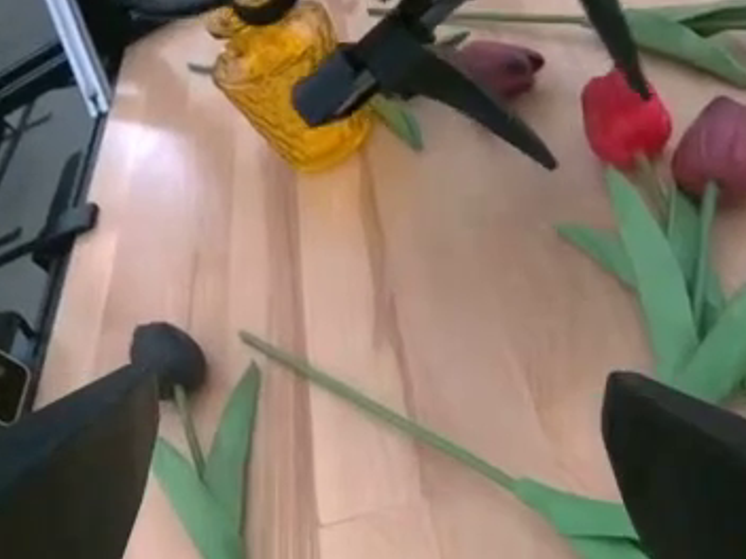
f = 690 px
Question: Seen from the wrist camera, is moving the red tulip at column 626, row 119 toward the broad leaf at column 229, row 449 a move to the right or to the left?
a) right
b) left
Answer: b) left

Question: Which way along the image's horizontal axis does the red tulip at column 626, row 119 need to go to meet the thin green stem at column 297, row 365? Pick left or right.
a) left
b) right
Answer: a) left

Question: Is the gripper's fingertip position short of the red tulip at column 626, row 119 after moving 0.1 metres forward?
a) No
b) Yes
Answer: b) Yes

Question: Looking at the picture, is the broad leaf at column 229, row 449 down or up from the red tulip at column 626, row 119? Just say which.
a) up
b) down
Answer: b) down

